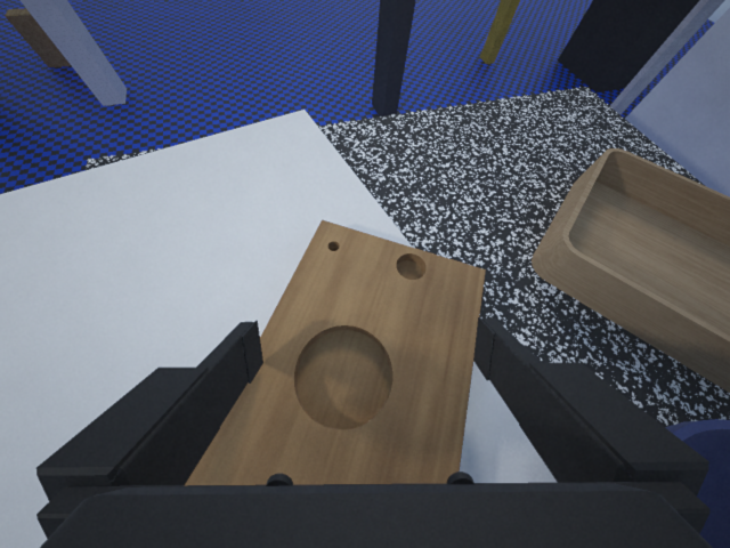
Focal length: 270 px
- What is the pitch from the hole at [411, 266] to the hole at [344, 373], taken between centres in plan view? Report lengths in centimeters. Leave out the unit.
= 8
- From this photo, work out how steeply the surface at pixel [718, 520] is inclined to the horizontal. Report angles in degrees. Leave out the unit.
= 46
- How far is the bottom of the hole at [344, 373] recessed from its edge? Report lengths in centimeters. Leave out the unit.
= 1
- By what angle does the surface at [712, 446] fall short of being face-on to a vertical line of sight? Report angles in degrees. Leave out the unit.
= 65
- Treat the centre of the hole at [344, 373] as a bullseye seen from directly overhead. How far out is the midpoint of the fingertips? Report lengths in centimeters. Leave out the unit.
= 2
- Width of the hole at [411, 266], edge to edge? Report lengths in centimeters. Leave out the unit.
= 2
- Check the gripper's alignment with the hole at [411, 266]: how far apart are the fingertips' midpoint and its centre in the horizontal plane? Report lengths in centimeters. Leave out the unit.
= 6
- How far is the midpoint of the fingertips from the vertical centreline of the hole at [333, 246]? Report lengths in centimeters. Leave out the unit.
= 7
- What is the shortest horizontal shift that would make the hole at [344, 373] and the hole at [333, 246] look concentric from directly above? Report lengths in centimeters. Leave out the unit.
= 8
